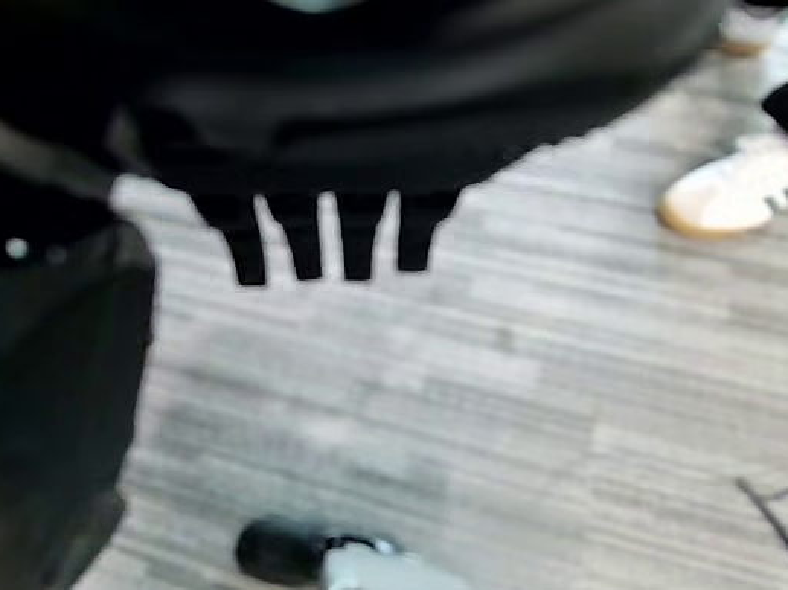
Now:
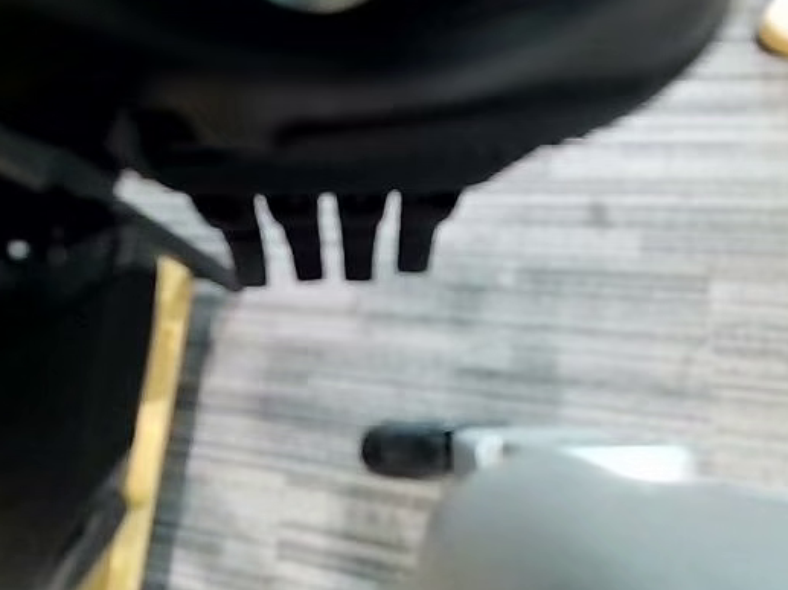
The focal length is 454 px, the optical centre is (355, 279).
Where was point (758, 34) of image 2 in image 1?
[659, 209]
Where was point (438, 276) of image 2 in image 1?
[352, 370]
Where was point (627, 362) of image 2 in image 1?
[513, 489]
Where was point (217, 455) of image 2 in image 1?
hidden
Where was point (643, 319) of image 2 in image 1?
[533, 449]
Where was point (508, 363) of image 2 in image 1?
[402, 471]
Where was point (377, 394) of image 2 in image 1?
[266, 484]
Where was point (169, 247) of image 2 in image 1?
hidden
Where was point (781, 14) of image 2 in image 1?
[679, 197]
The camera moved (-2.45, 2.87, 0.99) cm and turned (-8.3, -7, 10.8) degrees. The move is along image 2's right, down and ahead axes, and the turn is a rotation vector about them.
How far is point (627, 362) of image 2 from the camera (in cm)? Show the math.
Same point in image 1: (513, 489)
Lens distortion: small
Corrected for the turn = (513, 489) rotated by (8.3, 7, -10.8) degrees = (600, 385)
Disparity in x = 600 - 627 = -27 px
Pixels from centre = 600 - 355 = 245 px
Depth = (focal length * move right - pixels from centre * move ahead) / disparity = (454 * (-2.45) - 245 * 0.99) / (-27) = (-1112.3 - 242.55) / (-27) = -1354.85 / (-27) = 50.2 cm
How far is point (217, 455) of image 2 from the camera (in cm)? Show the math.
Same point in image 1: hidden, so can't triangulate
Depth ≈ 58.8 cm
